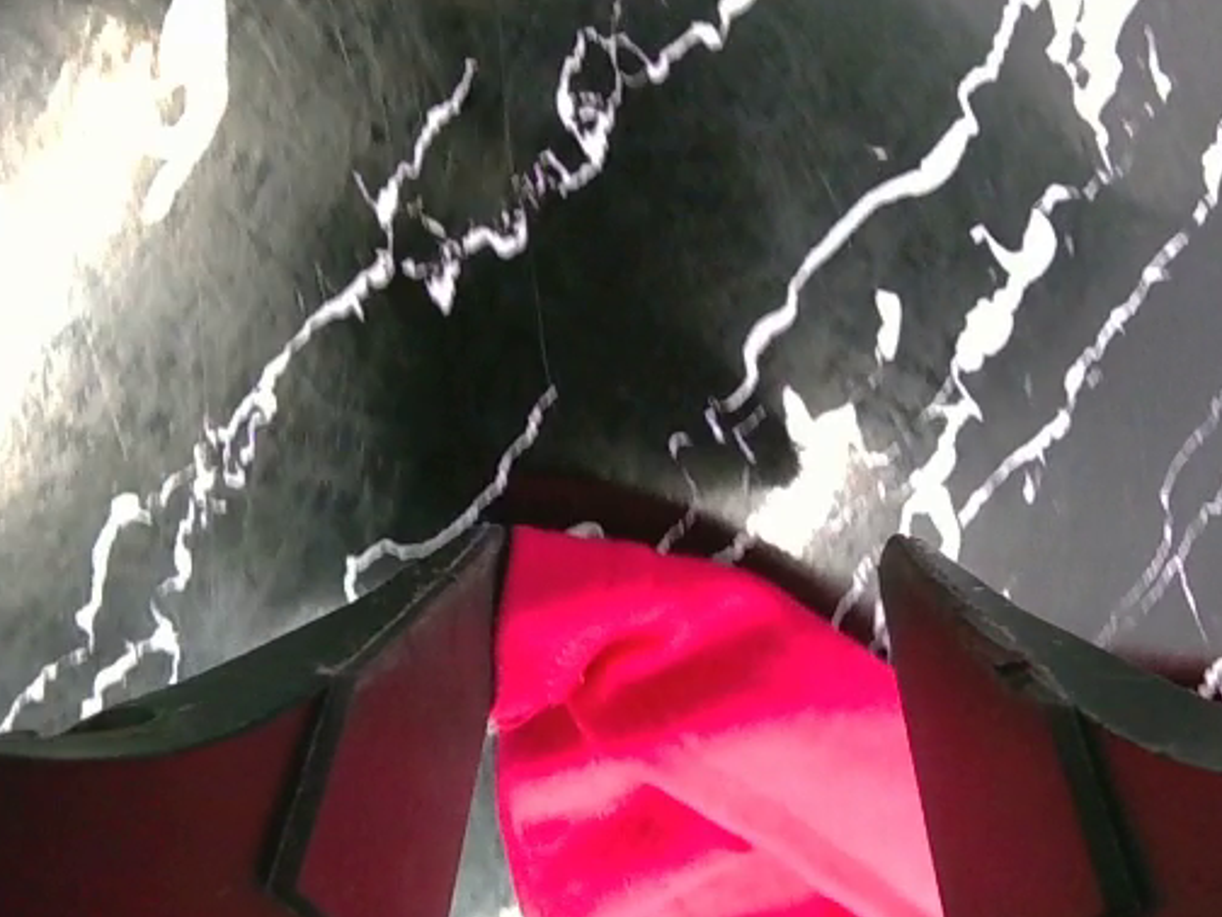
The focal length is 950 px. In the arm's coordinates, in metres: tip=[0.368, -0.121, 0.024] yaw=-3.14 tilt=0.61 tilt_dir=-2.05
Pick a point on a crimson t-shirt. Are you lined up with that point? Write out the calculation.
Crimson t-shirt: pixel (680, 796)
Going straight down, the gripper lands at: (674, 534)
Offset right in the image ≈ -0.003 m
Offset up in the image ≈ -0.042 m
Image right, in the arm's axes = (cos(yaw), sin(yaw)) = (cos(-3.14), sin(-3.14)) = (-1.000, -0.002)
Image up, in the arm's axes = (-sin(yaw), cos(yaw)) = (0.002, -1.000)
Move = offset right × image right + offset up × image up = -0.003 × (-1.000, -0.002) + (-0.042) × (0.002, -1.000) = (0.003, 0.042) m
Goal = tip + move = (0.368, -0.121) + (0.003, 0.042) = (0.371, -0.079) m
Length of the move = √(0.003² + 0.042²) = 0.042 m
Lined up (within 0.02 m)? 0.042 ≥ 0.02, so no
